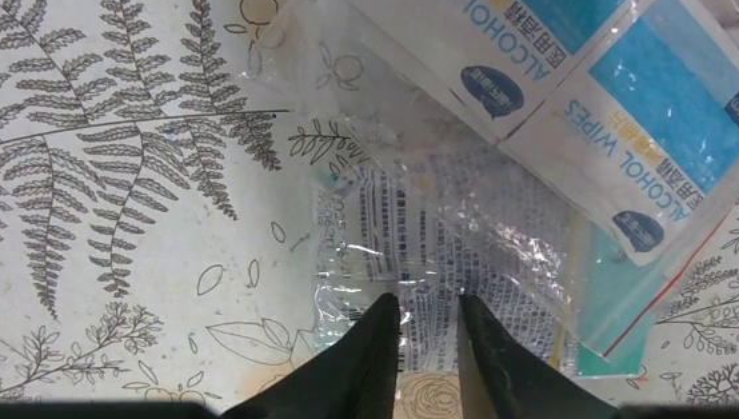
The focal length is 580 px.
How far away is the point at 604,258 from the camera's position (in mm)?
140

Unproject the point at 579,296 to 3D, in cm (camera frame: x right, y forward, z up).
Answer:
(5.5, 14.5, -2.3)

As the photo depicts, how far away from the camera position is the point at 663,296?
15.3cm

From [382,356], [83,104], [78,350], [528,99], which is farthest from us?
[78,350]

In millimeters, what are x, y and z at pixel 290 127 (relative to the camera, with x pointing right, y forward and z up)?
(-20, 150, 21)

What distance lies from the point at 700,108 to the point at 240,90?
11.0 cm

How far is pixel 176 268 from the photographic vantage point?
6.66 inches

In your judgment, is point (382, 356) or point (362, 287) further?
point (362, 287)

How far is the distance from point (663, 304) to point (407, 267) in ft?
0.245

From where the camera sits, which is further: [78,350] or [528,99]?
[78,350]

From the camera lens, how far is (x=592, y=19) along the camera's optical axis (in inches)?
4.83

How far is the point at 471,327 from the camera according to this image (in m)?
0.115

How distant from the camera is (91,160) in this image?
0.160m

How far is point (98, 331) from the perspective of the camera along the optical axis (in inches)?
7.11

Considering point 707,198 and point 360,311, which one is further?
point 360,311

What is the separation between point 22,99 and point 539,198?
5.18 inches

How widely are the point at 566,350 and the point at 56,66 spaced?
15.0 cm

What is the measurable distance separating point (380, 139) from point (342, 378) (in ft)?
0.239

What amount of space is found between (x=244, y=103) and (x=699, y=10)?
0.109 m

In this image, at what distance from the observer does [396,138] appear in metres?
0.147

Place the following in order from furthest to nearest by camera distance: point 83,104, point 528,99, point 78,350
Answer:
point 78,350, point 83,104, point 528,99

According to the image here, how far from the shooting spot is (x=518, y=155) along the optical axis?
0.136 meters

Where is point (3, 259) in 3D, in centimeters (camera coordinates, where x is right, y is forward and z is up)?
(-10.4, 17.4, -1.5)
